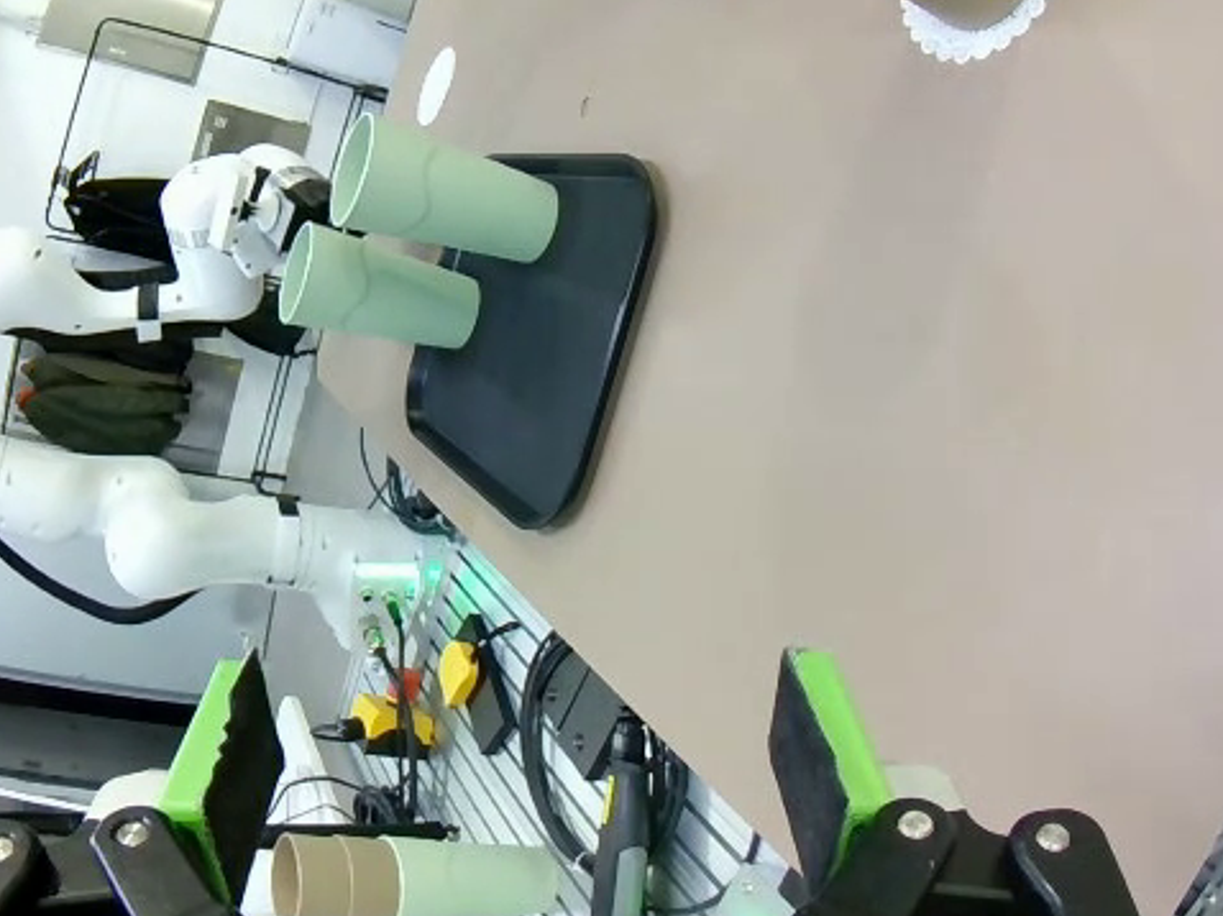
Prompt: Which side of the frame, left or right, holds the mint cup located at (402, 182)?
A: right B: left
Response: B

Prompt: To slide the mint cup away from the centre of the photo, which side of it should I push, right or left?
A: right B: left
Response: A

